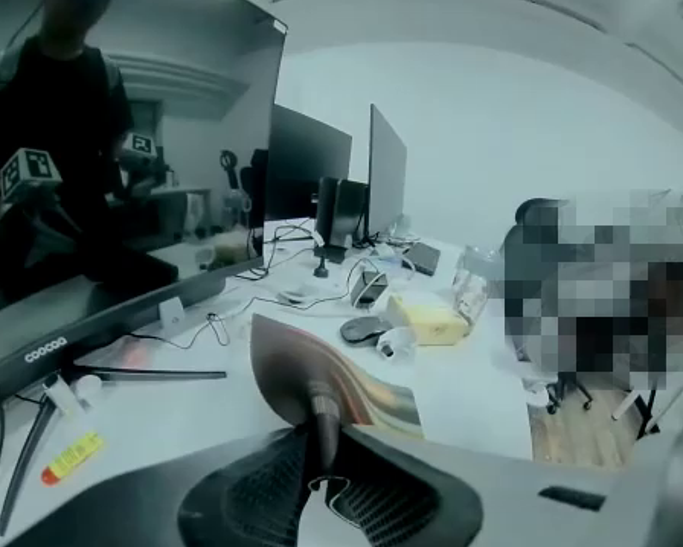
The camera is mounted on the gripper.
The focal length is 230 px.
The actual distance between the curved monitor at <121, 316> and the mouse at <363, 331> is close to 333 mm.
Comparing the mouse at <363, 331> and the curved monitor at <121, 316>, the smaller distance from the camera belongs to the curved monitor.
Seen from the camera, point <401, 276> lies at a depth of 654 mm.
From the viewpoint of this photo, point <291, 191> is 791 mm away.
The nearer to the camera, of point <262, 159> and point <343, 299>, is point <262, 159>.
